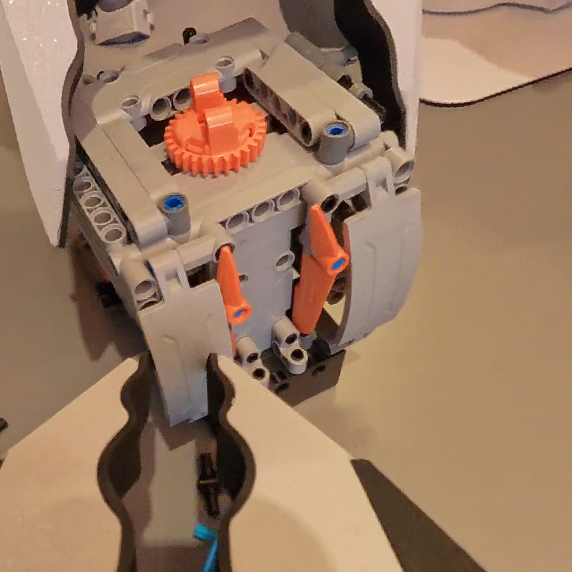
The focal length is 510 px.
Question: Can you tell how far the spot at (199, 412) is from the camera? Answer in centimeters. Roughly is fine.
Answer: Roughly 16 centimetres.

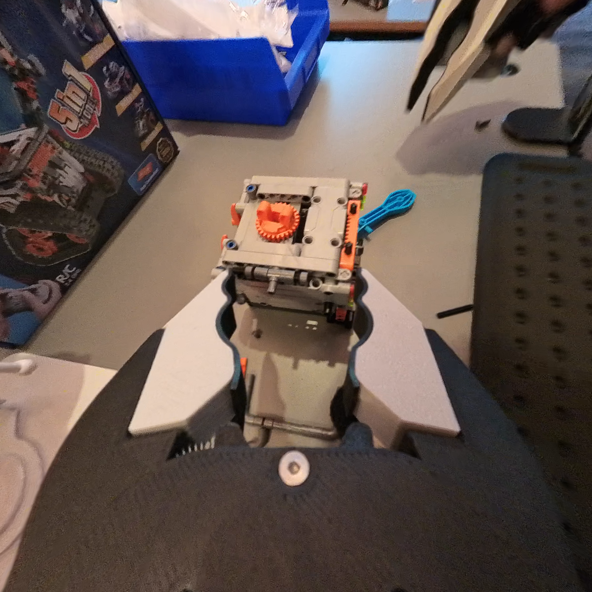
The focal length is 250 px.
Question: Can you tell how far the spot at (186, 348) is from the camera? Answer in centimeters. Roughly is fine.
Answer: Roughly 8 centimetres.

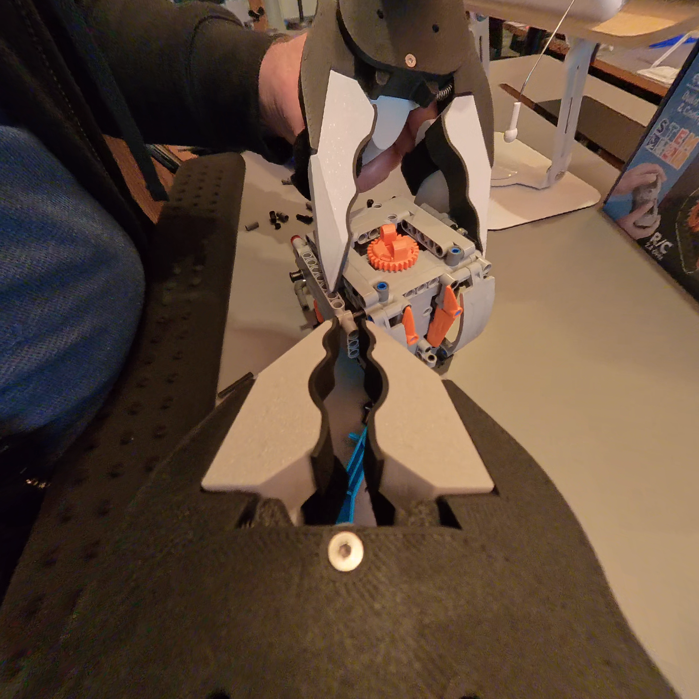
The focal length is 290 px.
Question: Can you tell how far the spot at (473, 274) is from the camera? Answer in centimeters. Roughly is fine.
Answer: Roughly 16 centimetres.

